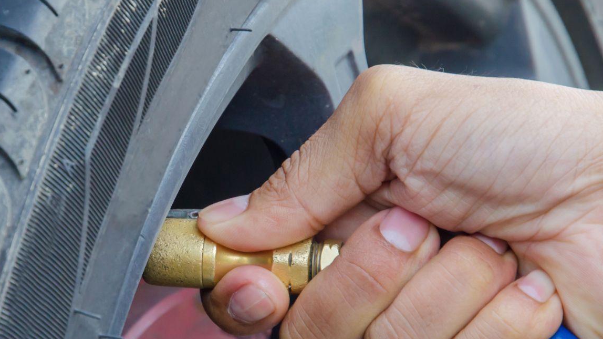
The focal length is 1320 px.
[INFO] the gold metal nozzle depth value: 352 mm
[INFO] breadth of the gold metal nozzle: 21 mm
